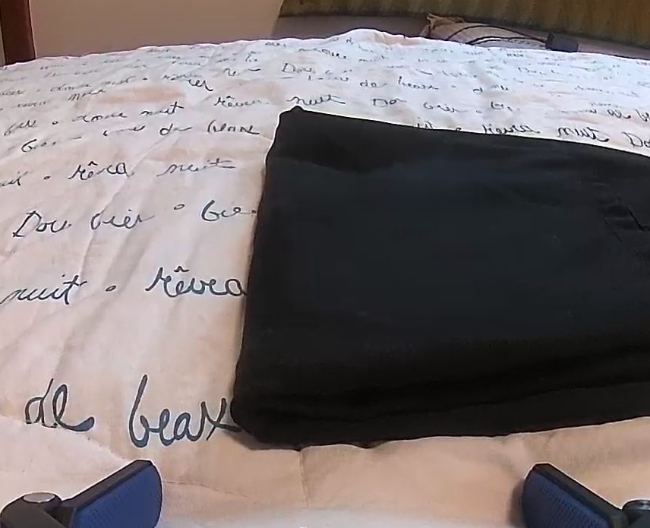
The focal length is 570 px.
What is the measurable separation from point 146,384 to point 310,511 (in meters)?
0.068

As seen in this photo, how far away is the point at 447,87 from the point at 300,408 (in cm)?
43.0

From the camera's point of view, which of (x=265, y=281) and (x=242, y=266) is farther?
(x=242, y=266)

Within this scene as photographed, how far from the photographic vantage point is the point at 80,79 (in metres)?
0.579

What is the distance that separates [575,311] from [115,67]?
0.620m

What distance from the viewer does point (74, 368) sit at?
0.564 feet

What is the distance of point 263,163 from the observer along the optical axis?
329 mm

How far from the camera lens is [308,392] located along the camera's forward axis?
0.151 meters

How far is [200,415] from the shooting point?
16.0 centimetres

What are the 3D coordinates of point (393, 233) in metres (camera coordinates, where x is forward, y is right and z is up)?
(0.219, 0.026, 0.012)

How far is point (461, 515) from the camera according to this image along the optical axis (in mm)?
132

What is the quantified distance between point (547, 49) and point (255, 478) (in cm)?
128.2

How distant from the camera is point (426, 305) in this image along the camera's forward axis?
0.175 meters

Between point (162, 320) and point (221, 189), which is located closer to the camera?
point (162, 320)

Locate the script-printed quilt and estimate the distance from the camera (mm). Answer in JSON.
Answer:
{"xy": [14, 253], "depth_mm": 244}

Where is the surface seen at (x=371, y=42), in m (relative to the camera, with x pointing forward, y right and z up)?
(0.728, 0.060, 0.301)

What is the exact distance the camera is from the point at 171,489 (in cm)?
14.0

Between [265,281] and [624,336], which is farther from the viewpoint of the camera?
[265,281]
